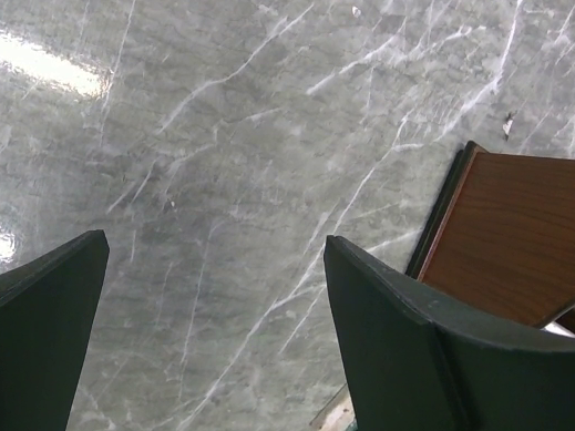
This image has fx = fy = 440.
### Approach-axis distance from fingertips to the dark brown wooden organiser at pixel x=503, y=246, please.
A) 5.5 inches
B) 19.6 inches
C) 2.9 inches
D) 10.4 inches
C)

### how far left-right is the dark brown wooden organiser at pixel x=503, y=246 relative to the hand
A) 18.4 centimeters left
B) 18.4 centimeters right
B)

